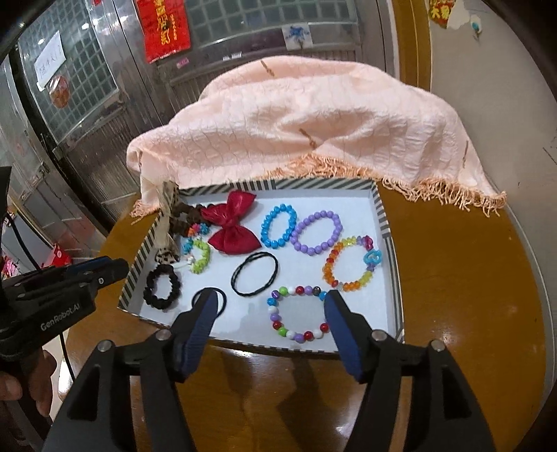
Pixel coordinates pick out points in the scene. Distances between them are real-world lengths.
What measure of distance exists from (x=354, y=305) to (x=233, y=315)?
13.4 cm

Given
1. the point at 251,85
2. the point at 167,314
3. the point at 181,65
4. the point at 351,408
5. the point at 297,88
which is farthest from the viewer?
the point at 181,65

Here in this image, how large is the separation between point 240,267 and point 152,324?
147 mm

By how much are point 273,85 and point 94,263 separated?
18.71 inches

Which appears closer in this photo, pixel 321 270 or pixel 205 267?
pixel 321 270

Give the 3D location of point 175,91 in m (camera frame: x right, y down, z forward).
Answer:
(-0.316, -0.494, 0.546)

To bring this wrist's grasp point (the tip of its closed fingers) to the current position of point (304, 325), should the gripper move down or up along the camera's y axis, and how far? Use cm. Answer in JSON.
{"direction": "down", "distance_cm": 5.5}

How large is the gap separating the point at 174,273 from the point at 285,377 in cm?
19.4

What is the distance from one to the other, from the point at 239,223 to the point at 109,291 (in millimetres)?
265

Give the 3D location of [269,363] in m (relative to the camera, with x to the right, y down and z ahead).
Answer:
(0.001, 0.127, 0.189)

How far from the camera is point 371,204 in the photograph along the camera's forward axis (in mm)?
276

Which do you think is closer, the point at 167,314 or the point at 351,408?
the point at 351,408

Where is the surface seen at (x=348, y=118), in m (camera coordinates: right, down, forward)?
(0.129, -0.194, 0.292)

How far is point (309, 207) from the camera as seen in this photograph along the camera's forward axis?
1.008ft

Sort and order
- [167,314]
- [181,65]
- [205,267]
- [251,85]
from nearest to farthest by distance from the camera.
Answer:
1. [167,314]
2. [205,267]
3. [251,85]
4. [181,65]

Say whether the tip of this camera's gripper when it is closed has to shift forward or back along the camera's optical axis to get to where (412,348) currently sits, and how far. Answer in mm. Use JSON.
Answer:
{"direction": "back", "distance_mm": 67}

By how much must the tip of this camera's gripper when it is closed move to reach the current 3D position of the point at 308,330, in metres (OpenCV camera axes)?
(0.038, 0.056, 0.067)

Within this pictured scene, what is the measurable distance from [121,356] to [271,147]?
388mm

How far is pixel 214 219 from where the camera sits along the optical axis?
0.994 ft

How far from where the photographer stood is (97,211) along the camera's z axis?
42.44 inches

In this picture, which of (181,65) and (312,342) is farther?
(181,65)

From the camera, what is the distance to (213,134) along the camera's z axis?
14.06 inches

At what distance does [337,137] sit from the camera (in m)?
0.336

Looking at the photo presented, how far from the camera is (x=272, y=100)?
358 millimetres

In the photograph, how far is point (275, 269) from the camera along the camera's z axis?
0.820 feet

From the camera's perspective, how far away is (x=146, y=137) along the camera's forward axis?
390 mm

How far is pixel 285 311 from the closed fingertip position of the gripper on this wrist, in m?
0.102
